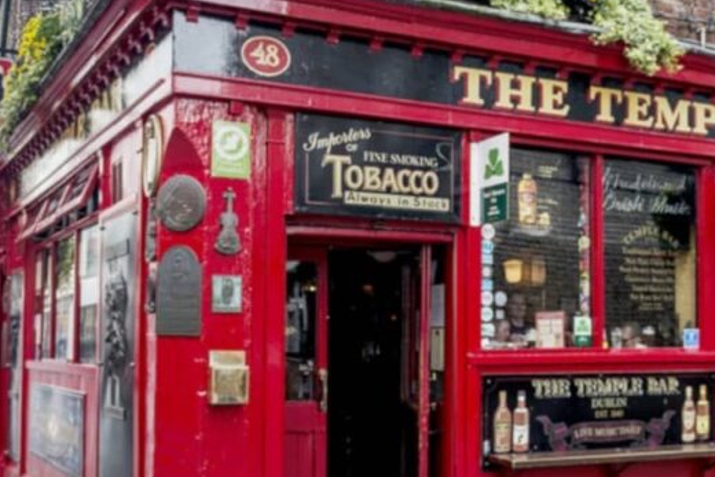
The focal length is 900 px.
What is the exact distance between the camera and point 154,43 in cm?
714

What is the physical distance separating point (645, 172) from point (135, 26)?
476 centimetres

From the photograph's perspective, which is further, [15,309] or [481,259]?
[15,309]

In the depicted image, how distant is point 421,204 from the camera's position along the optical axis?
7.34 m

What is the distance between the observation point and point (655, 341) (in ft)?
27.6

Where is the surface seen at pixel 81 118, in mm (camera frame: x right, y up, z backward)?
(-2753, 1186, -9374)

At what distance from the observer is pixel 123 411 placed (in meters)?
7.35

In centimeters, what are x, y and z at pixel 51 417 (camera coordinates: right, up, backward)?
(-330, -194, -988)

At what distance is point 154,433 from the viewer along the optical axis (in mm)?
6494

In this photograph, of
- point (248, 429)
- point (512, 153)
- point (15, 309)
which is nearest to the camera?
point (248, 429)

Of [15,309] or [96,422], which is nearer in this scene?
[96,422]

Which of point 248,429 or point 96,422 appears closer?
point 248,429

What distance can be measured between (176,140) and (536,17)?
3266mm

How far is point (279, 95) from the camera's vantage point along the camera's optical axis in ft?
22.8

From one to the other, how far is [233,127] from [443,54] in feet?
6.44

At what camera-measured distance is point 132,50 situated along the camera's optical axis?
296 inches

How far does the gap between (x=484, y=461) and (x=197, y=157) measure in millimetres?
3351

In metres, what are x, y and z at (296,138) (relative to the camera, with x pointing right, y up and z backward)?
(-0.46, 0.76, -7.02)

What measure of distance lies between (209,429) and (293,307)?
5.38 feet

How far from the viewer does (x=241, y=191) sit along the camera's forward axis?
22.3ft

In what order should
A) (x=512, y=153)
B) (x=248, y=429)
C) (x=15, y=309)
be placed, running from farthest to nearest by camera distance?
(x=15, y=309) > (x=512, y=153) > (x=248, y=429)

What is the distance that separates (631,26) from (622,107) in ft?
2.51

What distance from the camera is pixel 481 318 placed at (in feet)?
24.6
